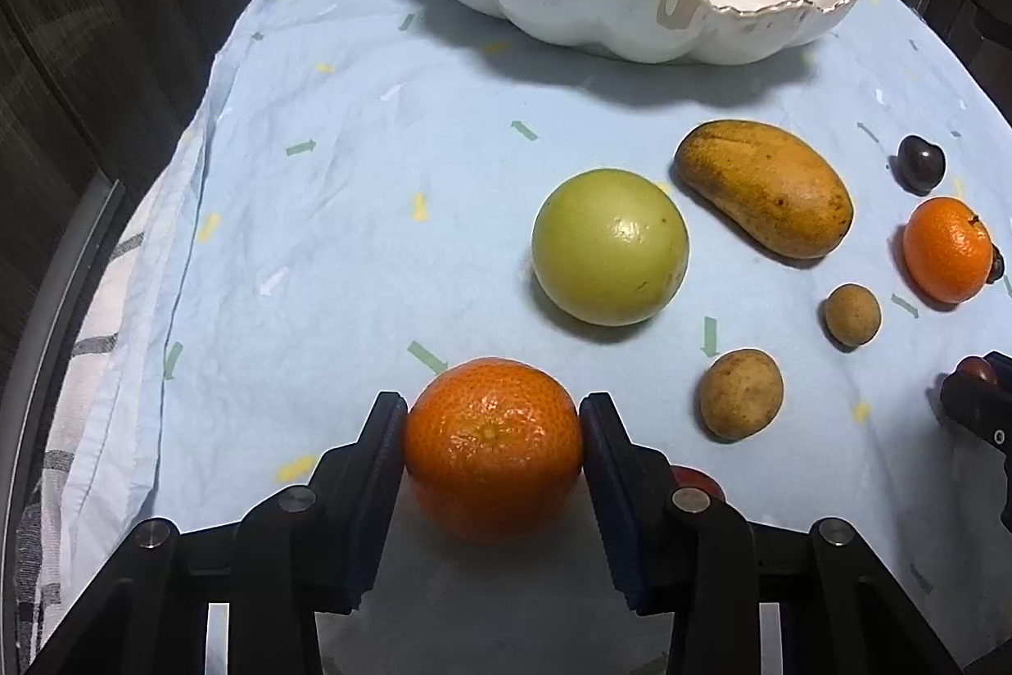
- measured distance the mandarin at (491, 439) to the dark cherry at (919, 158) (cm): 24.2
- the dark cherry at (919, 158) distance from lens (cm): 17.8
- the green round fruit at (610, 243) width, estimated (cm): 4.6
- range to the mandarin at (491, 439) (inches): 4.0
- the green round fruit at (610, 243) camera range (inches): 5.3
